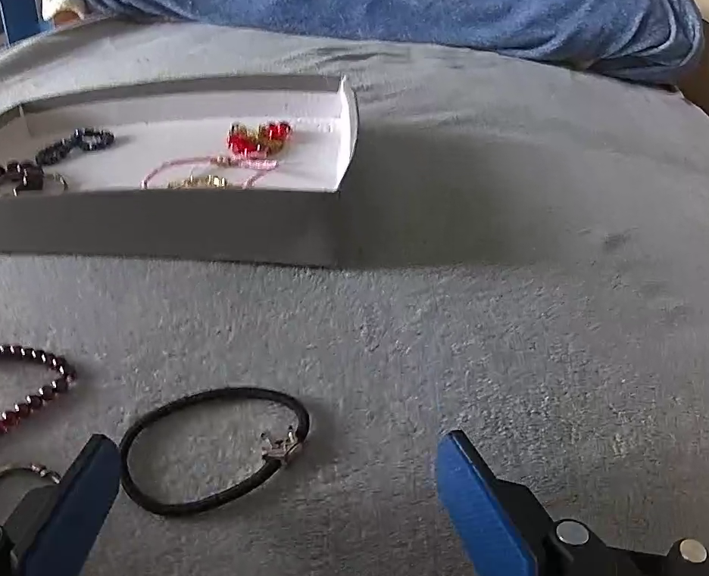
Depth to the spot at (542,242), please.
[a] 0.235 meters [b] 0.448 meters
[a]
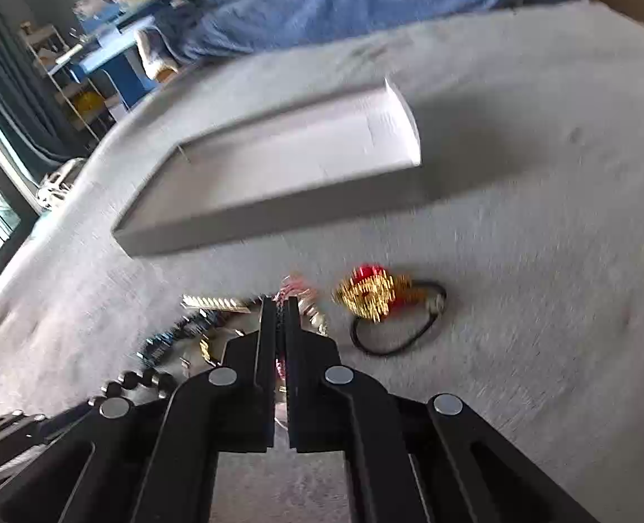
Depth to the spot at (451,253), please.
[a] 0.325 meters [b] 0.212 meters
[b]
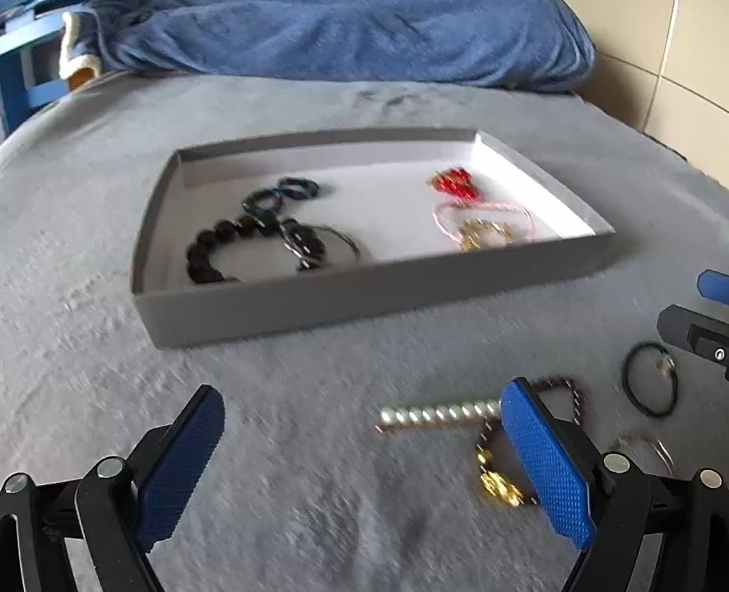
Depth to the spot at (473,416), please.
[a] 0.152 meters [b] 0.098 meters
[a]
